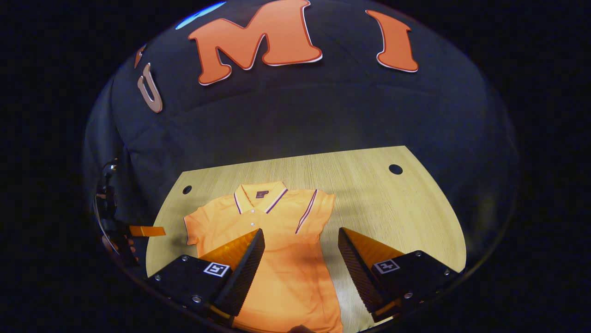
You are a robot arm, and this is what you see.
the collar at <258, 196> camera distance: 0.433 m
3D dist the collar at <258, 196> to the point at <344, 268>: 0.325 m
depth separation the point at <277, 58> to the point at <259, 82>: 0.062 m
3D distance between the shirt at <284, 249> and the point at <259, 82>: 0.484 m
